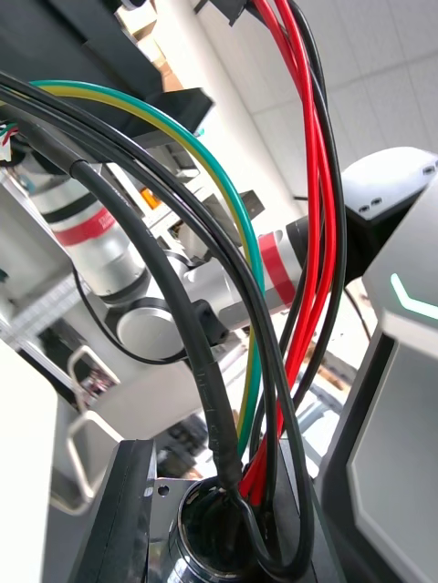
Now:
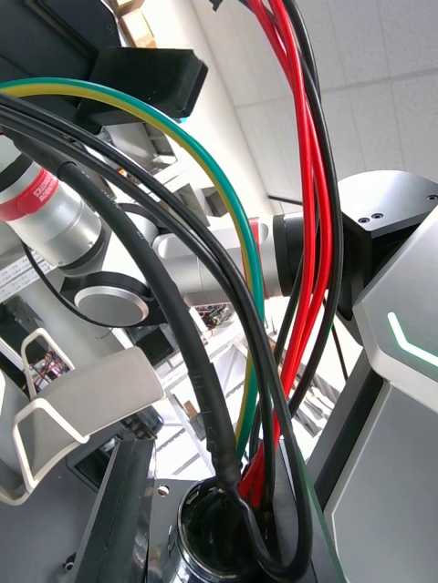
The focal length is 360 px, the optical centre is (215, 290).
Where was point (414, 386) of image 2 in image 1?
[418, 340]
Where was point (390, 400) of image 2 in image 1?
[398, 357]
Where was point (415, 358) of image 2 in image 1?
[416, 313]
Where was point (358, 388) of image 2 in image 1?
[372, 353]
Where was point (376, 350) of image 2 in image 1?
[383, 314]
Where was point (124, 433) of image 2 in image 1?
[172, 444]
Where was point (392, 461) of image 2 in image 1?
[403, 411]
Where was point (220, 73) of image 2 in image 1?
[234, 83]
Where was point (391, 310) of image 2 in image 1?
[394, 271]
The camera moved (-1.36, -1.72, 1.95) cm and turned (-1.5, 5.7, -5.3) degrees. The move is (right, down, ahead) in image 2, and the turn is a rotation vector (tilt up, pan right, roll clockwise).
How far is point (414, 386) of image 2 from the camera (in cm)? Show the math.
Same point in image 1: (418, 340)
Lens distortion: small
With the camera's turn undone = (418, 340) rotated by (1.5, -5.7, 5.3) degrees = (368, 344)
Disparity in x = 368 - 414 = -46 px
Pixels from centre = 368 - 215 = 153 px
Depth = (focal length × move right - pixels from centre × move ahead) / disparity = (360 × (-1.36) - 153 × 1.95) / (-46) = (-489.6 - 298.35) / (-46) = -787.95 / (-46) = 17.1 cm
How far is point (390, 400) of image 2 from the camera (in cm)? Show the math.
Same point in image 1: (398, 357)
Lens distortion: small
With the camera's turn undone = (398, 357) rotated by (1.5, -5.7, 5.3) degrees = (348, 359)
Disparity in x = 348 - 390 = -42 px
Pixels from centre = 348 - 215 = 133 px
Depth = (focal length × move right - pixels from centre × move ahead) / disparity = (360 × (-1.36) - 133 × 1.95) / (-42) = (-489.6 - 259.35) / (-42) = -748.95 / (-42) = 17.8 cm
